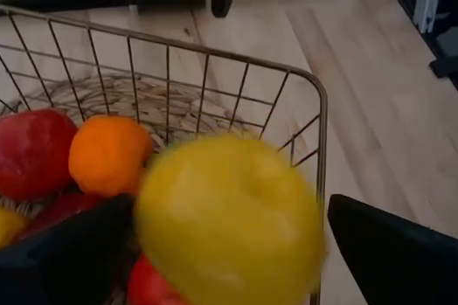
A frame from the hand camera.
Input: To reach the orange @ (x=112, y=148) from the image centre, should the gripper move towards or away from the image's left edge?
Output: Towards
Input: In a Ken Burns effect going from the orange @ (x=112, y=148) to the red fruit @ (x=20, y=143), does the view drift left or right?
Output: Left
